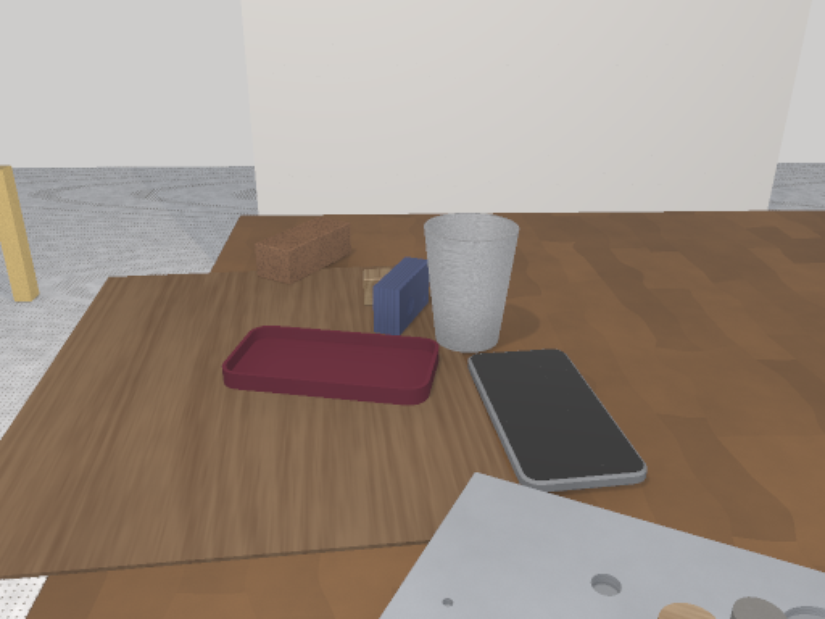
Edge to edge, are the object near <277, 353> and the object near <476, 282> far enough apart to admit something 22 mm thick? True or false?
false
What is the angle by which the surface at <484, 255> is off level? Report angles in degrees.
83
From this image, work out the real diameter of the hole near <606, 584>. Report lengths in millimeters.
14
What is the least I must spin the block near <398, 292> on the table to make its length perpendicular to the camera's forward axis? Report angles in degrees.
70
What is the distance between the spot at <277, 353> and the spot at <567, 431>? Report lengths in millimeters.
225
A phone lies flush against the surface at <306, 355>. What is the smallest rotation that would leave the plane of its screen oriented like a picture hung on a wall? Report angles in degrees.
90
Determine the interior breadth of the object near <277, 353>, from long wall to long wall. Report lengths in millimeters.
73
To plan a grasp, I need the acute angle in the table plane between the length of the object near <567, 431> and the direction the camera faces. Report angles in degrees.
9
